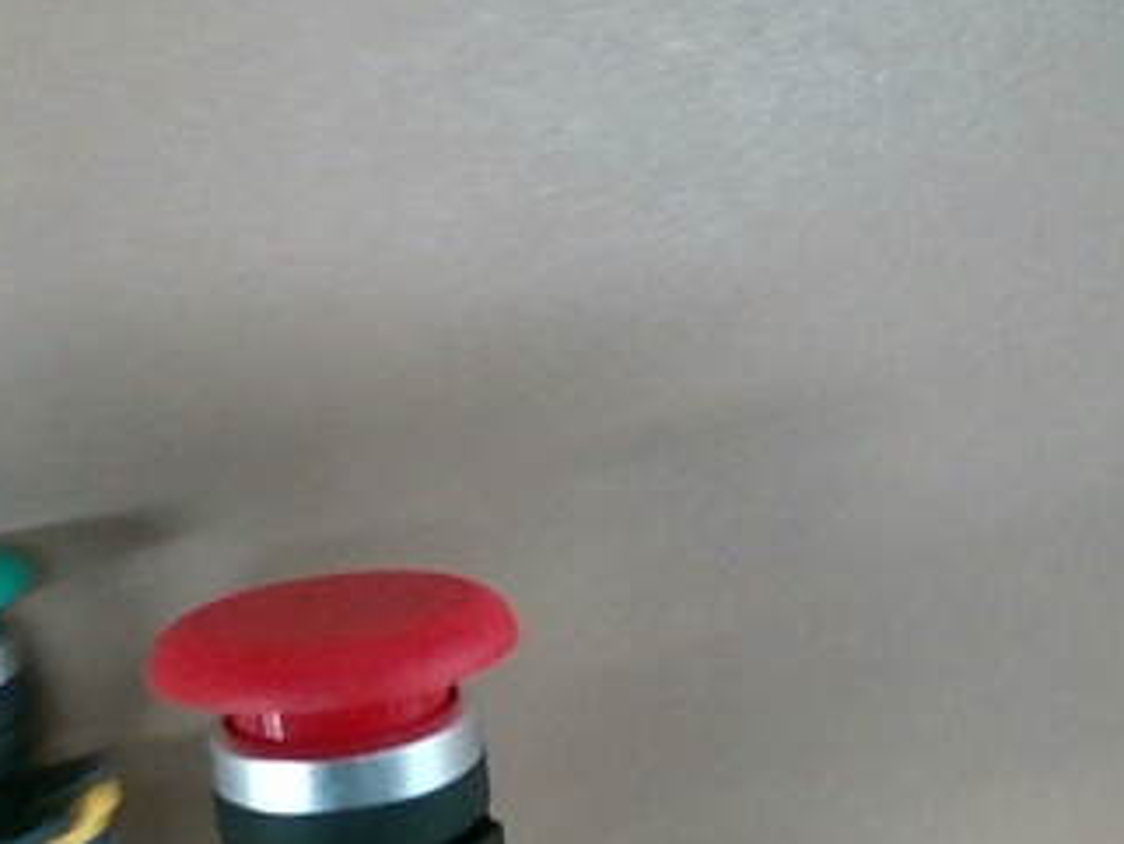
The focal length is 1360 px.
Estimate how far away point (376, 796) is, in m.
0.137
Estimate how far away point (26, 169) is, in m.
0.202
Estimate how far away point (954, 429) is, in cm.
21.1
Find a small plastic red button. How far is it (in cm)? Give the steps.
Pixel: (327, 667)
Edge pixels: (152, 682), (507, 649)
Size in pixels = sqrt((507 - 152)^2 + (682 - 649)^2) = 357 px
Physical size: about 3.7 cm
Depth = focal length * physical size / size in pixels = 1360 * 3.7 / 357 = 14.1 cm
